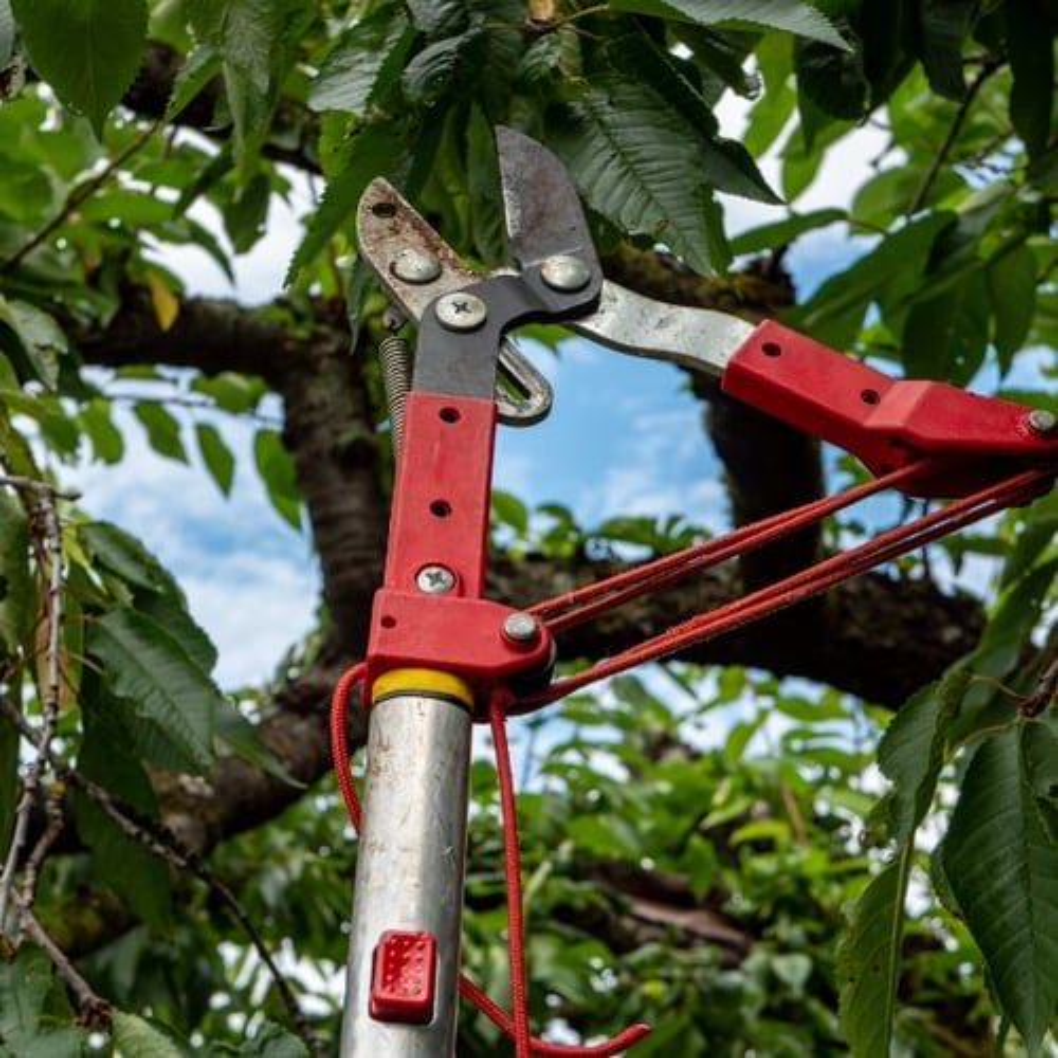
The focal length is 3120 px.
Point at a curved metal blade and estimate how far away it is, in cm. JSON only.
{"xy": [434, 278], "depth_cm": 102.8}
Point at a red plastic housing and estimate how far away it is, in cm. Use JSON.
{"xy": [449, 546], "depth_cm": 96.9}
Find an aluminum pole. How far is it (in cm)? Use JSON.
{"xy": [409, 866], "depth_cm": 90.8}
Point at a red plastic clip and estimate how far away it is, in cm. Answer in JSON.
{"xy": [405, 976], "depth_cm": 88.3}
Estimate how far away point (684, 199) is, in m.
1.115
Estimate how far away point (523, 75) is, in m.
1.154
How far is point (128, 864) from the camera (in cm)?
136.7
